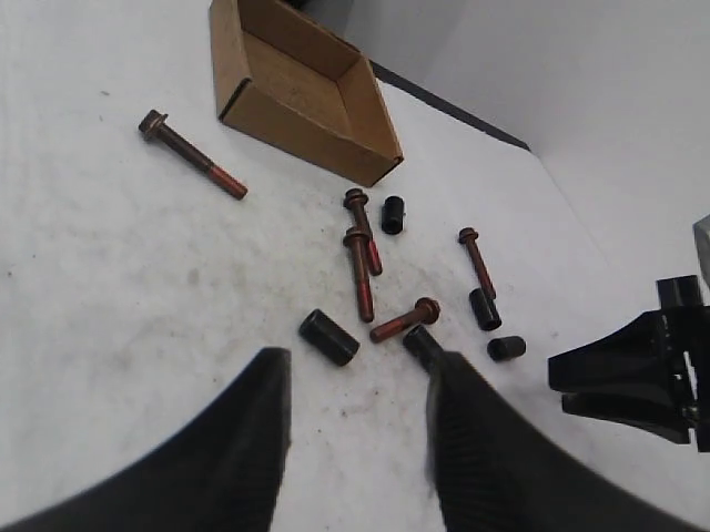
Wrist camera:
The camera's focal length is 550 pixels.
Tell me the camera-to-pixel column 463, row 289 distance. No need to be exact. Around 48 cm.
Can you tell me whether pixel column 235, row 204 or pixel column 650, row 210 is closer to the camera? Pixel column 235, row 204 is in front.
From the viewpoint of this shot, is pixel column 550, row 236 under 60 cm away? No
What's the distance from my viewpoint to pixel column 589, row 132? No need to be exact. 85 cm, roughly.
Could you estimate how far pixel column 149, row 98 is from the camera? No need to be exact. I'd say 36 cm.
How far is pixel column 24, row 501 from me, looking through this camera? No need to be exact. About 19 cm.
